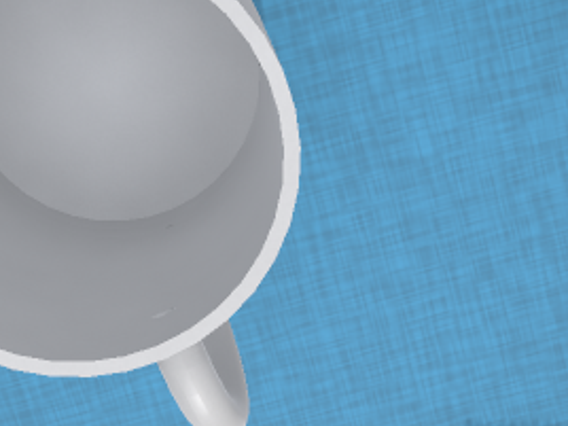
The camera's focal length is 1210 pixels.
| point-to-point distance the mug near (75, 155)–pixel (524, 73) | 12 centimeters. |
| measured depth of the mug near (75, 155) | 31 centimeters. |
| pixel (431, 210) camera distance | 33 centimeters. |
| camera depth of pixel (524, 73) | 32 centimeters. |
